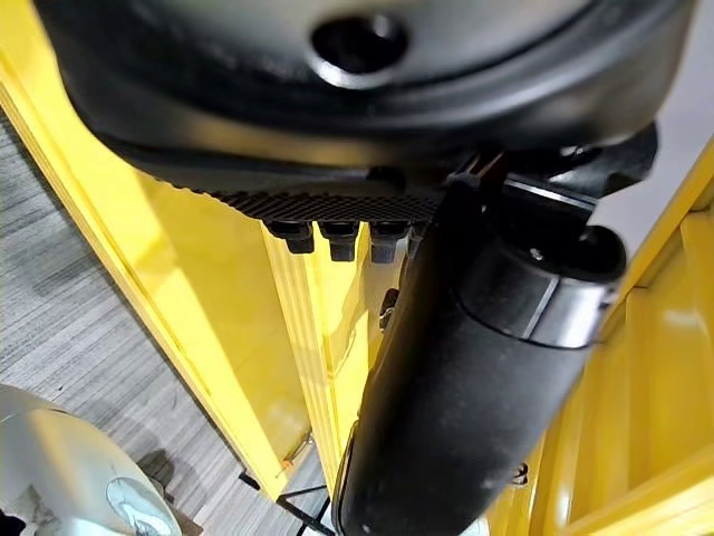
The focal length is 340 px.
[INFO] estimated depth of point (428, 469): 7.2 cm
